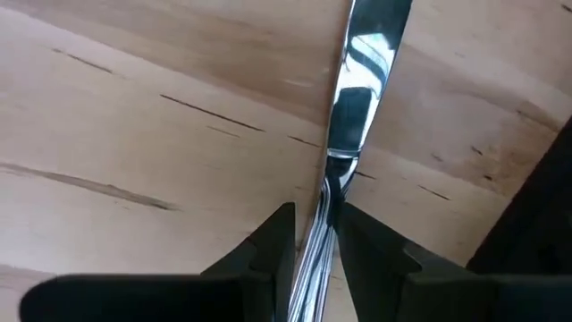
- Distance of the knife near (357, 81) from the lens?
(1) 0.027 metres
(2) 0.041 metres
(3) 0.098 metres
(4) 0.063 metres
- 3
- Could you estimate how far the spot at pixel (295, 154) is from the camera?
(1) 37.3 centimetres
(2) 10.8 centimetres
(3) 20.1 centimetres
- 2
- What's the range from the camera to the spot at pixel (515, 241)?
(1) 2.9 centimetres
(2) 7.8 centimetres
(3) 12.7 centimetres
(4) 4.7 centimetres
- 3
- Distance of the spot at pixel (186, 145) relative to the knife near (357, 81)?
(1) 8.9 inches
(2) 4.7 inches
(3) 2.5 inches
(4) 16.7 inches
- 3
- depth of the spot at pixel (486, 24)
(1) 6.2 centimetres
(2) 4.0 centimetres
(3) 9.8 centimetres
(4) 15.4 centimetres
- 3
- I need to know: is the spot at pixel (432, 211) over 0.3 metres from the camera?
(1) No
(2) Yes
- 1
